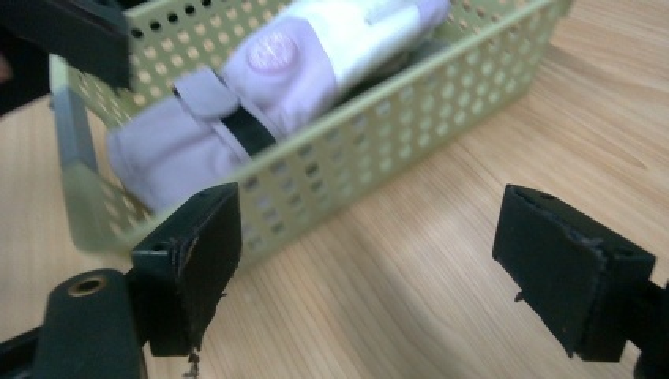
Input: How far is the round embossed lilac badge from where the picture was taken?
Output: Maybe 205 mm.
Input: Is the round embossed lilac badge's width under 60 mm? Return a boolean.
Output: True
